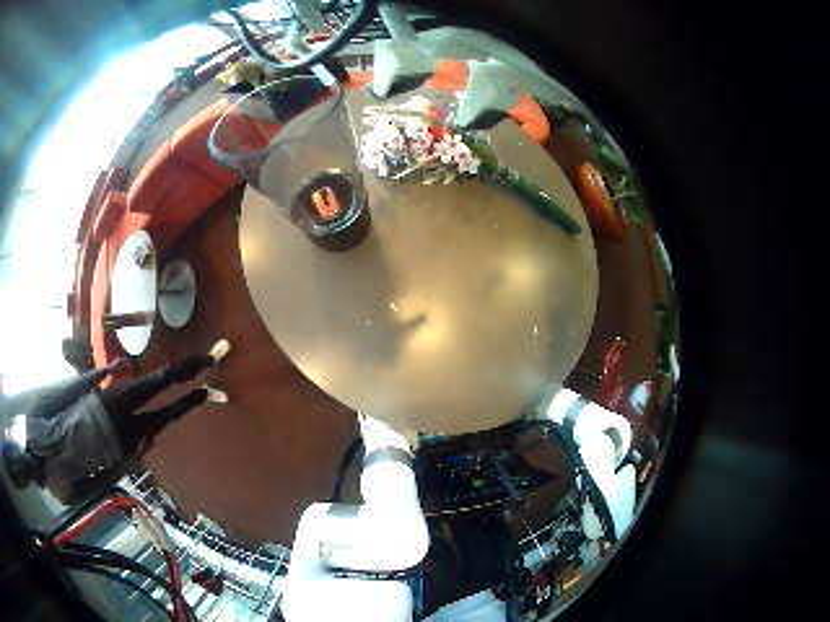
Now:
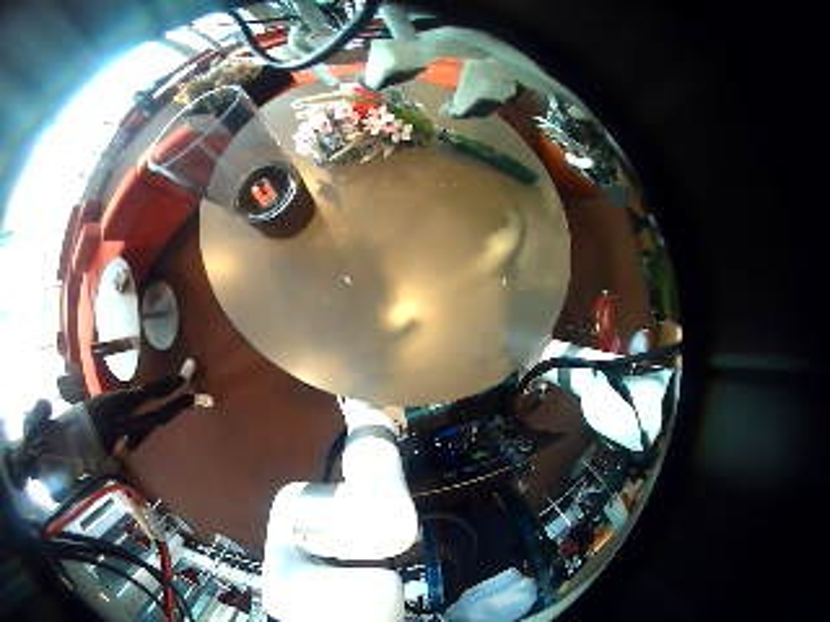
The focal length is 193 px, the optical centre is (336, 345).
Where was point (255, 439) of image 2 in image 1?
[254, 429]
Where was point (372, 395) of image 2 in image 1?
[391, 416]
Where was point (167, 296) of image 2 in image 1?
[186, 275]
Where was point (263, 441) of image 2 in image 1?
[261, 433]
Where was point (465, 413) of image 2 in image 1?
[473, 443]
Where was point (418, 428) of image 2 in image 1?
[427, 452]
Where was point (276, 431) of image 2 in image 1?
[276, 425]
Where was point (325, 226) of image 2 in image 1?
[377, 246]
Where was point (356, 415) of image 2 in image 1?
[377, 436]
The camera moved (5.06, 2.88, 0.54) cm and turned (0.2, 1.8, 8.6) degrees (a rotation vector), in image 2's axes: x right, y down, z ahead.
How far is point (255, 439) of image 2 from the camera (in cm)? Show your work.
Same point in image 1: (254, 429)
Lens distortion: too large to triangulate
Depth by eye ≈ 139.2 cm
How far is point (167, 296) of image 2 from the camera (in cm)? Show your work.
Same point in image 1: (186, 275)
Lens distortion: too large to triangulate
Depth by eye ≈ 126.1 cm
